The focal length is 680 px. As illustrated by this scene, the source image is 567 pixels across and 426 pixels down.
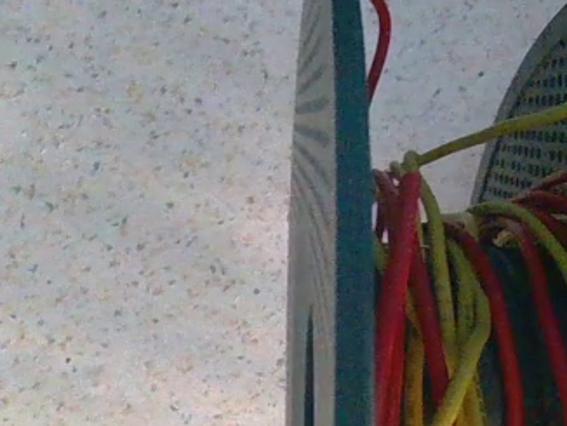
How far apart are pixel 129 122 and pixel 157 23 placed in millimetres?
46

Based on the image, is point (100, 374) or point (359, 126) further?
point (100, 374)

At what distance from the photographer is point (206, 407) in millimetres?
325

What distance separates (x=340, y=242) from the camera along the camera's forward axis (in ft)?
0.203

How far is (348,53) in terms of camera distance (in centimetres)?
7.3

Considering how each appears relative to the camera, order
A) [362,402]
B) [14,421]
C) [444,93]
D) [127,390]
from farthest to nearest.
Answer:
[444,93] → [127,390] → [14,421] → [362,402]

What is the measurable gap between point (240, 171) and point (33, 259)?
0.332 feet

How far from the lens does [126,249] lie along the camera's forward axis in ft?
1.011

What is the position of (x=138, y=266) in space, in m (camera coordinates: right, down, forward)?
(-0.065, 0.025, 0.310)

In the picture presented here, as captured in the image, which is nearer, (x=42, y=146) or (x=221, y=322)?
(x=42, y=146)

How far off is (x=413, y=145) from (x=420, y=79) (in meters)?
0.036

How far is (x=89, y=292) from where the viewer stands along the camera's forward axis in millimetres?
302

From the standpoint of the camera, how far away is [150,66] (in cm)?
31.2

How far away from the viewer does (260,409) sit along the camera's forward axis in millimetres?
337

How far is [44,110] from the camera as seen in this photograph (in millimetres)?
293

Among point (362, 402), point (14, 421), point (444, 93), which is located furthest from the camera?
point (444, 93)

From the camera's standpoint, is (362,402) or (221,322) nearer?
(362,402)

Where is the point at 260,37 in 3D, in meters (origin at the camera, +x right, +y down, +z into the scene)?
(-0.011, -0.083, 0.334)

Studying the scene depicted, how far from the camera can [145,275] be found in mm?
312

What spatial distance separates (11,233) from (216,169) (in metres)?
0.094

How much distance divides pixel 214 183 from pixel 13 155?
0.087 m

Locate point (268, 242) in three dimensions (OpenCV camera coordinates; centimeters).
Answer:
(-0.7, 1.5, 33.8)

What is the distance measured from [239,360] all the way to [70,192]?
0.112 m
